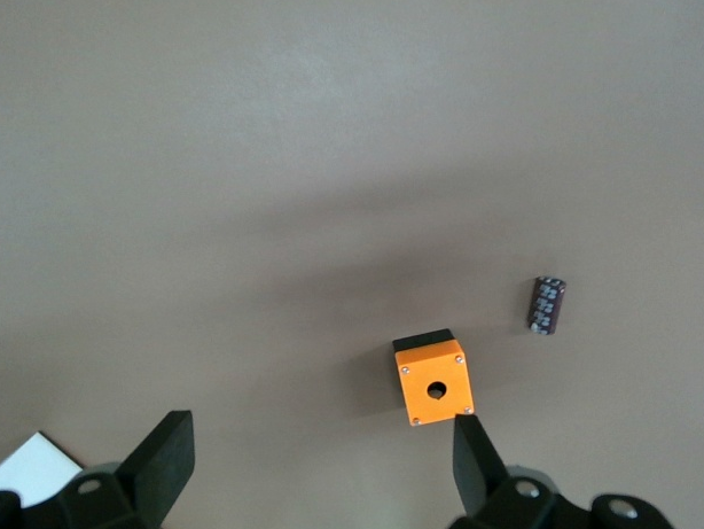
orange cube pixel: (433, 382)
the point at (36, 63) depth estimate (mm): 439
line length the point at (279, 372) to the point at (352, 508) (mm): 231
